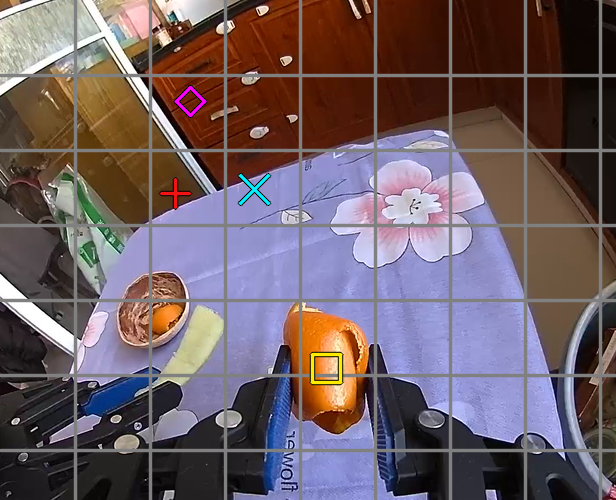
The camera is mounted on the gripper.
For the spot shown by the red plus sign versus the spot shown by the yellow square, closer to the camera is the spot shown by the yellow square.
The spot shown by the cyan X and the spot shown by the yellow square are 43.1 cm apart.
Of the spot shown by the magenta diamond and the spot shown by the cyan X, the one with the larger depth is the spot shown by the magenta diamond.
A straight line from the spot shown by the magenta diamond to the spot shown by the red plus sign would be 37.1 cm long.
